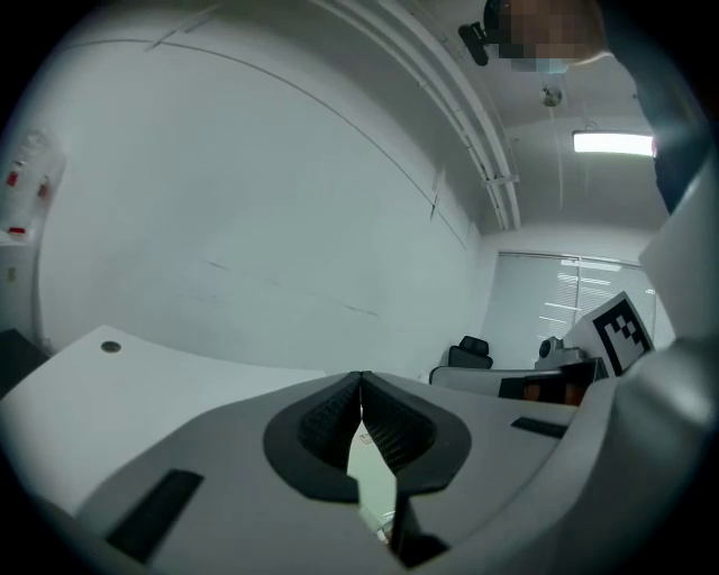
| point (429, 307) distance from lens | 149 centimeters |
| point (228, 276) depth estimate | 60 centimeters |
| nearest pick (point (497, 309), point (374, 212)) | point (374, 212) |
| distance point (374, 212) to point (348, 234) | 24 centimeters |
